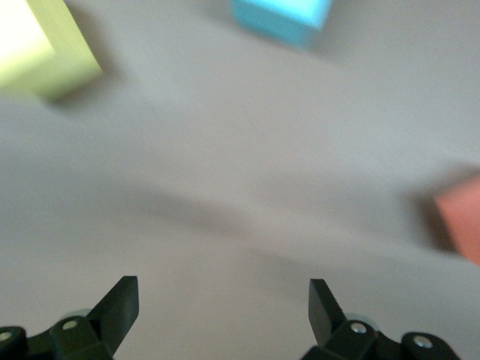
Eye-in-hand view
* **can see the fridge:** Nope
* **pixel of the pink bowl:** Not in the image
